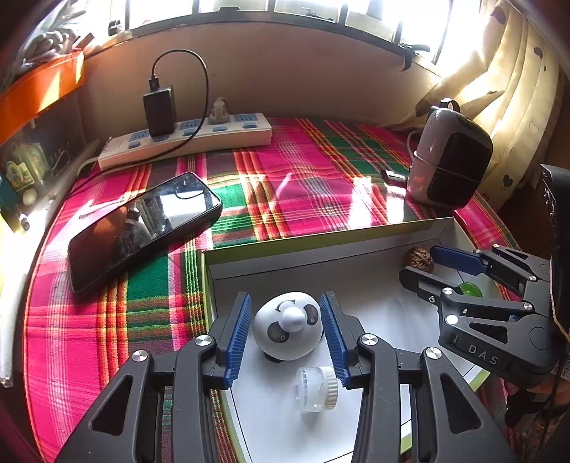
Tell me the distance from the viewpoint to the small jar @ x=315, y=390. In millimetres, please. approximately 91 mm
Tell me the distance from the viewpoint to the phone @ x=143, y=228. In millimetres, please. approximately 161 mm
Tell me the distance from the viewpoint to the point at x=340, y=232. In millimetres, please. approximately 147 mm
Tell me the distance from the viewpoint to the point at x=336, y=90. In millimetres, please. approximately 368 mm
Tell me the distance from the viewpoint to the point at x=144, y=102. In millimetres, please. approximately 194 mm
Tell me the distance from the viewpoint to the point at x=464, y=261. In millimetres, please. approximately 141 mm
